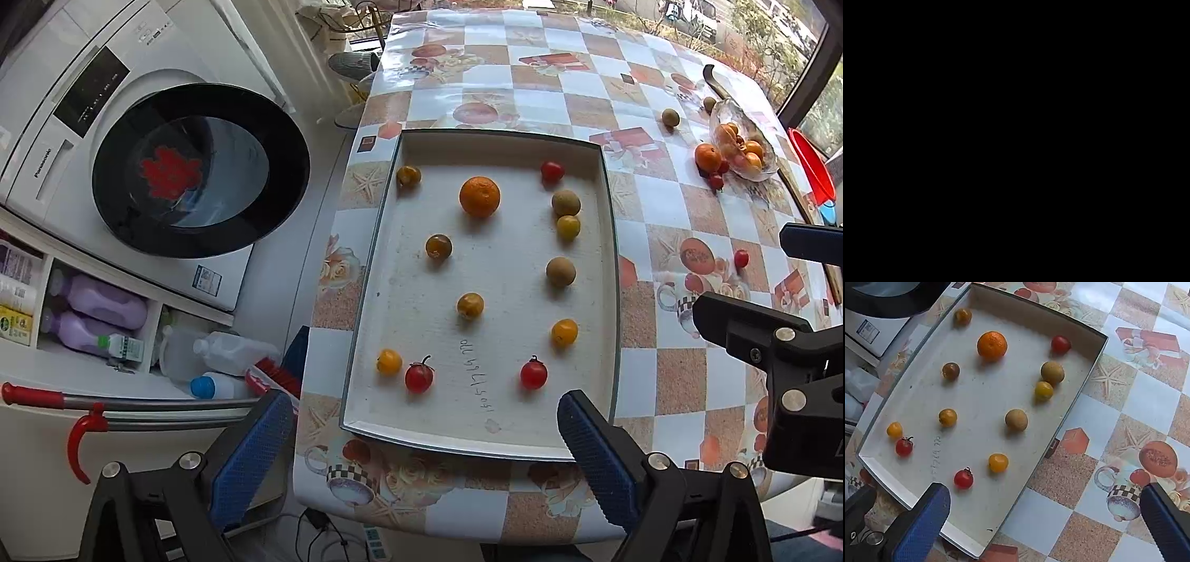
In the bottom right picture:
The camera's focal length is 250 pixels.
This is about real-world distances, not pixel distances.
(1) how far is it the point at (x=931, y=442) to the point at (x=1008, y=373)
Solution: about 12.8cm
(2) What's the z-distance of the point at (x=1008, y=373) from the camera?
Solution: about 30.5cm
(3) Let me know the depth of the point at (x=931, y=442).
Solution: about 29.9cm
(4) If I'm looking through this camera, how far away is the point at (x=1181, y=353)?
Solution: about 28.1cm
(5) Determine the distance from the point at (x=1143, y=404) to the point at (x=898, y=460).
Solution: about 31.9cm
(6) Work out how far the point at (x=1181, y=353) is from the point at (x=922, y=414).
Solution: about 36.1cm
